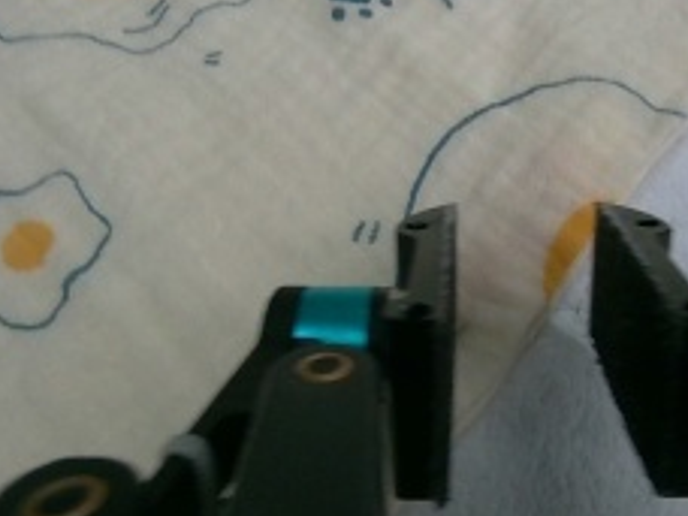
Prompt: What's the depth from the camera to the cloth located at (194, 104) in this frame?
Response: 13.8 centimeters

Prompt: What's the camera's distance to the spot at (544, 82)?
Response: 12.9 centimeters

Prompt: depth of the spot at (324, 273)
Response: 11.9 centimeters

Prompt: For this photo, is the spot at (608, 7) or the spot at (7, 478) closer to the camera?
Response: the spot at (7, 478)

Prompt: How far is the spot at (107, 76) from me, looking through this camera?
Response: 14.3 centimeters

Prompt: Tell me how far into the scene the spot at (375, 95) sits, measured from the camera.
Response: 13.3 centimeters

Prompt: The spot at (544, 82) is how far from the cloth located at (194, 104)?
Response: 7.1 centimeters

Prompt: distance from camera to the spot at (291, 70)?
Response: 13.8 centimeters

